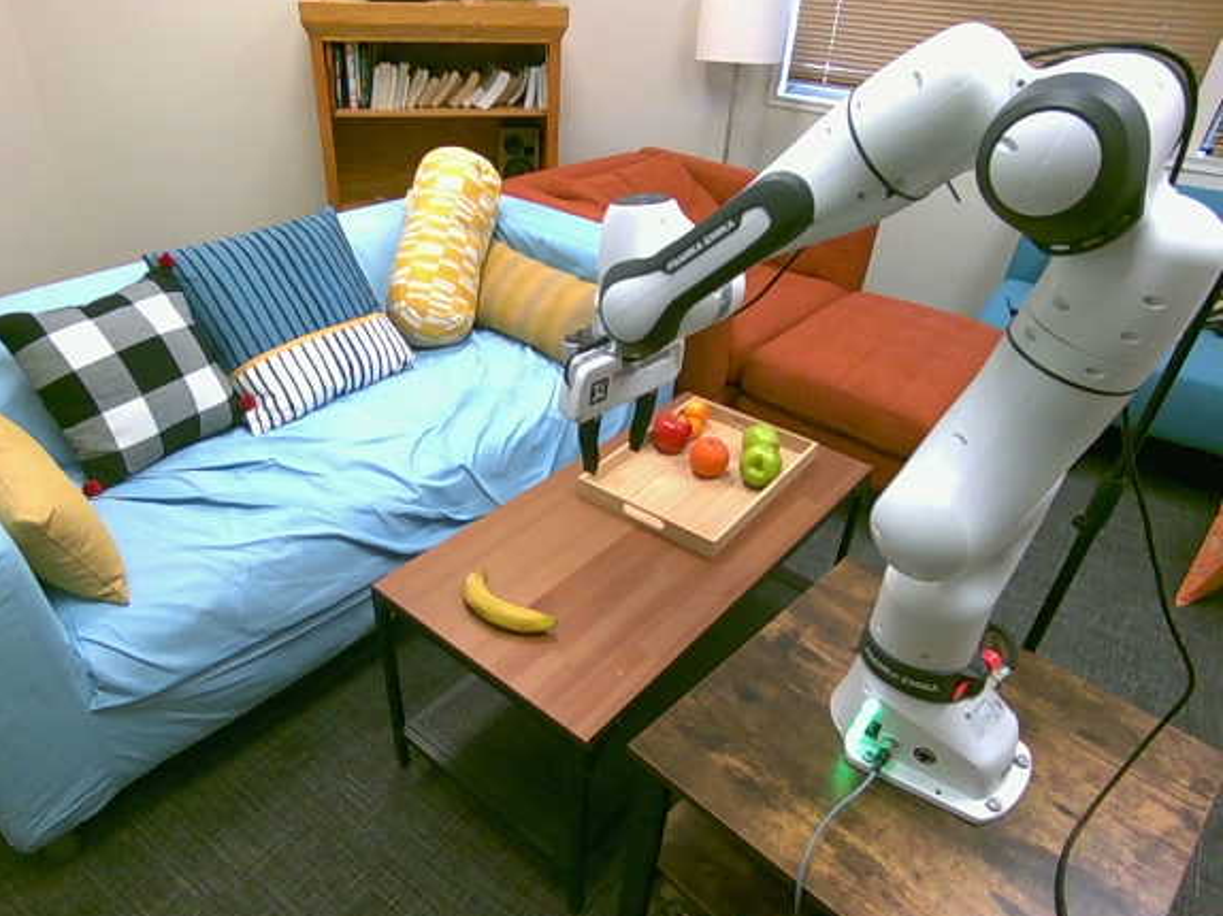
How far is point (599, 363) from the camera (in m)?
1.003
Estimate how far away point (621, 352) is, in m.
1.008
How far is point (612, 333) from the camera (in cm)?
88.3
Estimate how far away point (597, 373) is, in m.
1.006
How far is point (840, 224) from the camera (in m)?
0.754
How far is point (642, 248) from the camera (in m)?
0.936
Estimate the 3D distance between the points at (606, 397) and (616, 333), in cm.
16.9
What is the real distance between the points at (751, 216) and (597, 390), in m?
0.317
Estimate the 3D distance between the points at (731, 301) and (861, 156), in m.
0.233
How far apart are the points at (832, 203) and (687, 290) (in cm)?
15.0
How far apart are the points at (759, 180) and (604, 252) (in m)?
0.241
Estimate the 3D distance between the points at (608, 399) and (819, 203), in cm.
37.4
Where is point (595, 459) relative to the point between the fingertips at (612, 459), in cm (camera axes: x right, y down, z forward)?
-2.6, 0.2, -5.0
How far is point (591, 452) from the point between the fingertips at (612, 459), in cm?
6.5
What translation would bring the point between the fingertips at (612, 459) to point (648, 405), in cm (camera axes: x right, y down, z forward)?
4.7, -7.1, -1.8
